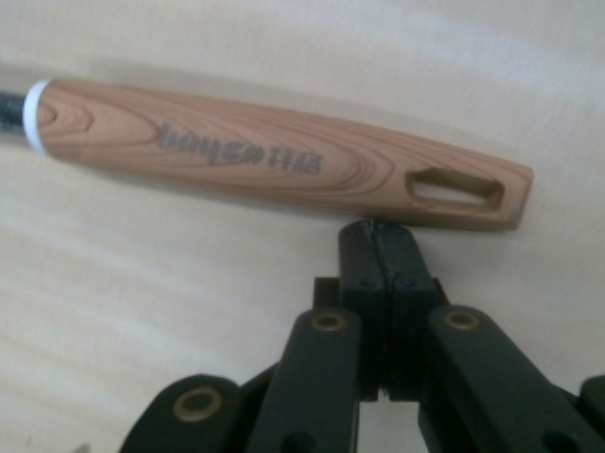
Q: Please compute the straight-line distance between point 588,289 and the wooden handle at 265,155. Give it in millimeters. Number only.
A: 100
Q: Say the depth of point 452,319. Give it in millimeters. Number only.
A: 71
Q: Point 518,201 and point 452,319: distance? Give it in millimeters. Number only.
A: 54
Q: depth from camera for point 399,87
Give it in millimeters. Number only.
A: 114
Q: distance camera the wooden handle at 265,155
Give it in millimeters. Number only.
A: 110
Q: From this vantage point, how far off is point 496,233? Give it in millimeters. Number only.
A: 116
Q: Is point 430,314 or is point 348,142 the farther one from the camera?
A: point 348,142
